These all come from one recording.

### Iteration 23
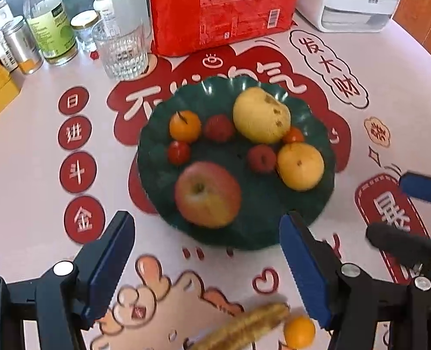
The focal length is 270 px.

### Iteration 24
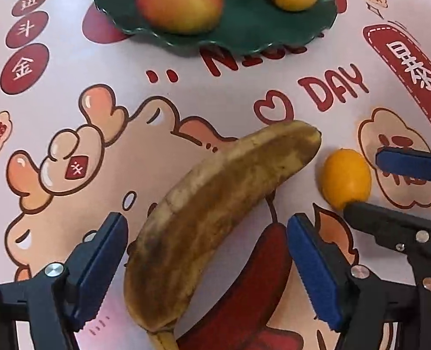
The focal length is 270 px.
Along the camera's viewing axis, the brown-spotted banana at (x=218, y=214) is twelve centimetres out.
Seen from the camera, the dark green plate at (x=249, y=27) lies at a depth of twenty centimetres.
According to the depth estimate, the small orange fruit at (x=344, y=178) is fourteen centimetres from the camera.
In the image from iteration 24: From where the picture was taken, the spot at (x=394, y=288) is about seven centimetres away.
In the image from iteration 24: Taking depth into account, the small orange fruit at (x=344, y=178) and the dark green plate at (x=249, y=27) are fifteen centimetres apart.
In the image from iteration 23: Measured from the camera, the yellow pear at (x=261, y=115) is twenty-nine centimetres away.
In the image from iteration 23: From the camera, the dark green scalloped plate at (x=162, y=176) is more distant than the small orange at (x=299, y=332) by eight centimetres.
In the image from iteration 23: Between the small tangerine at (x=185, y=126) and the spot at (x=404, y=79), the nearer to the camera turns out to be the small tangerine at (x=185, y=126).
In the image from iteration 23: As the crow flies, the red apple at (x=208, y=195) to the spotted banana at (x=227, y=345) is fourteen centimetres.
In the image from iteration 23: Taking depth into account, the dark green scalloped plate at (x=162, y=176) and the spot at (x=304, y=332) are twenty-three centimetres apart.
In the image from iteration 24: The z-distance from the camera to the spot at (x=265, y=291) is fourteen centimetres.
